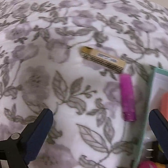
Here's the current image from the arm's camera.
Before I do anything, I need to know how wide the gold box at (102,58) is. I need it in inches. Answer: That'd be about 0.9 inches.
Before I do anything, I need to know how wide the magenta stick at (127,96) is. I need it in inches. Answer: That'd be about 0.9 inches.
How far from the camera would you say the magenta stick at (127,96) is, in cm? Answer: The depth is 20.2 centimeters.
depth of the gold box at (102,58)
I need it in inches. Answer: I'd estimate 8.5 inches.
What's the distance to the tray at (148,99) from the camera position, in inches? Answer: Depth: 7.4 inches.
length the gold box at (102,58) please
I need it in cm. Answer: It's 8.3 centimeters long.
